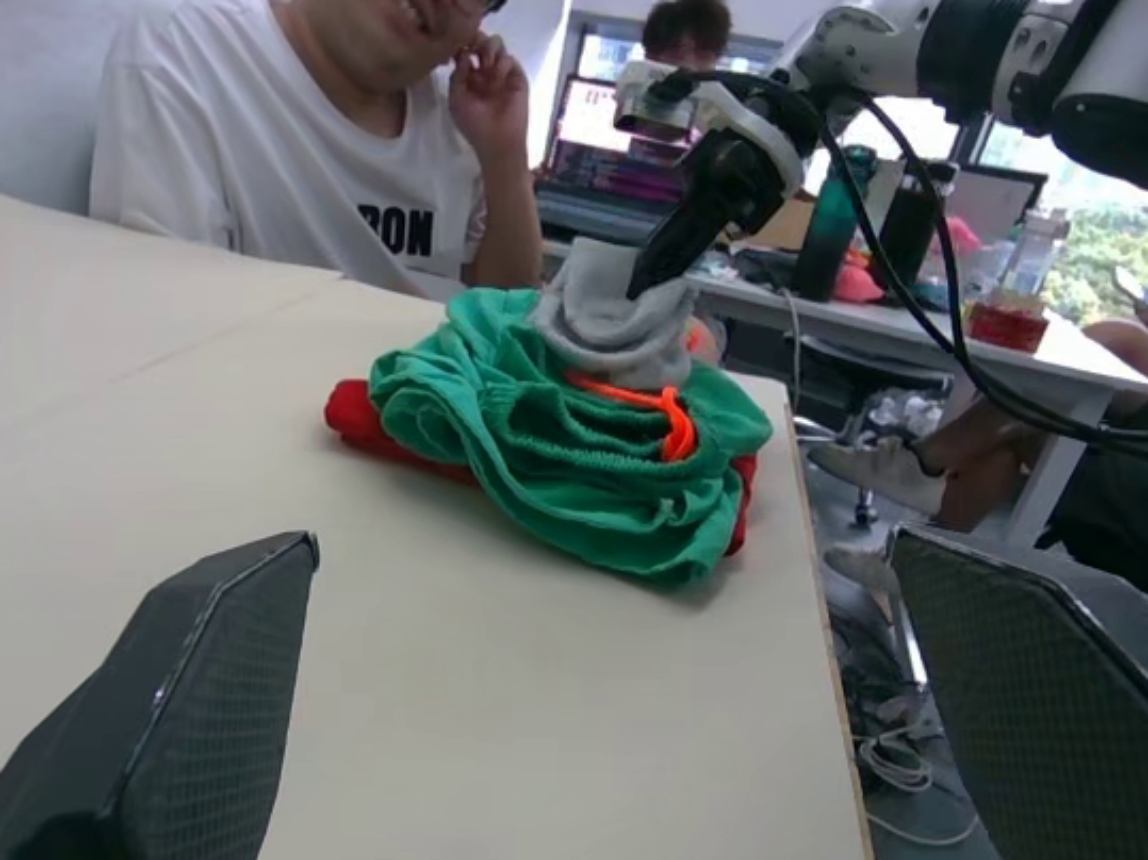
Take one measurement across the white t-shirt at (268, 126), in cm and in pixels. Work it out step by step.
Physical size ≈ 39.9 cm
Edges: (102, 87), (480, 176)
Size in pixels = sqrt((480 - 102)^2 + (176 - 87)^2) = 388 px
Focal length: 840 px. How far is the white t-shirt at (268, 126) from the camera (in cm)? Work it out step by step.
Depth = focal length * physical size / size in pixels = 840 * 39.9 / 388 = 86.4 cm
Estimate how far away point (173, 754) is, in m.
0.06
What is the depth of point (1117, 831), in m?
0.06
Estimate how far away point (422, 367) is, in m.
0.40
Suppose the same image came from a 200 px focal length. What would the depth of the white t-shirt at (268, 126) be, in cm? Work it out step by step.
Depth = focal length * physical size / size in pixels = 200 * 39.9 / 388 = 20.6 cm
